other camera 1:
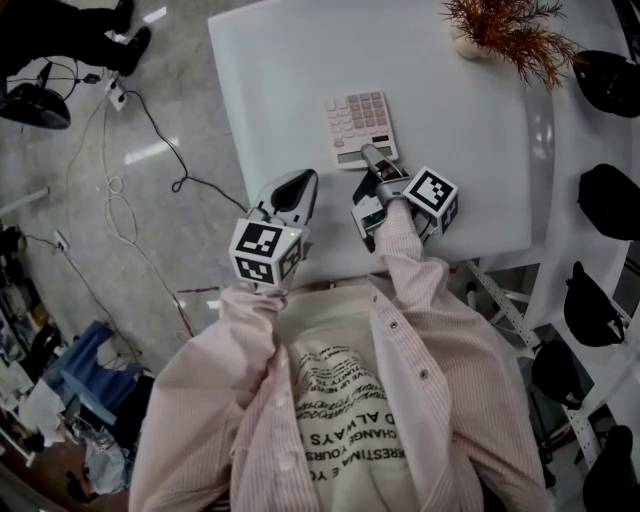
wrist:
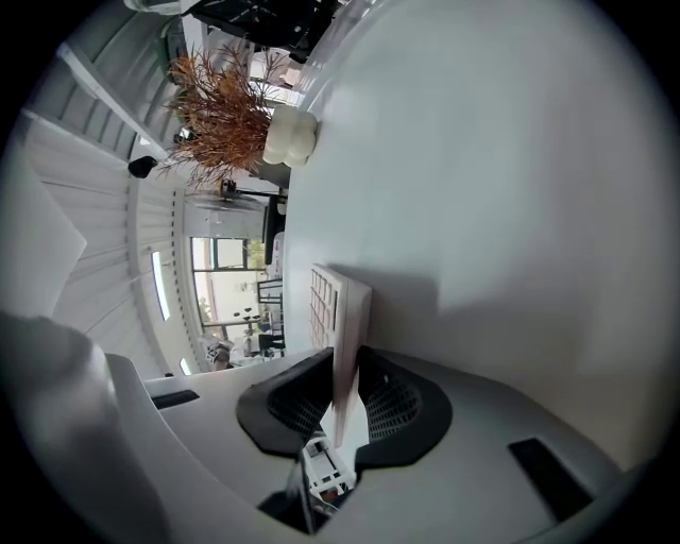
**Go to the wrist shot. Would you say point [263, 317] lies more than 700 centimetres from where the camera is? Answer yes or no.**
No.

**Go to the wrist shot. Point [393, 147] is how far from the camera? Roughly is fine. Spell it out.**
Nine centimetres.

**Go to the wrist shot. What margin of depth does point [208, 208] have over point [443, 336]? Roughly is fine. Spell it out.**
Two hundred seventy-seven centimetres.

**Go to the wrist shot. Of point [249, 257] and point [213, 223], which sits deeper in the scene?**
Point [249, 257].

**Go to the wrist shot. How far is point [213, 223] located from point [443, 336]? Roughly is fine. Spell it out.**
Four hundred thirty centimetres.

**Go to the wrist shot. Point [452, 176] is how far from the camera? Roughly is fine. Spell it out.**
Six centimetres.

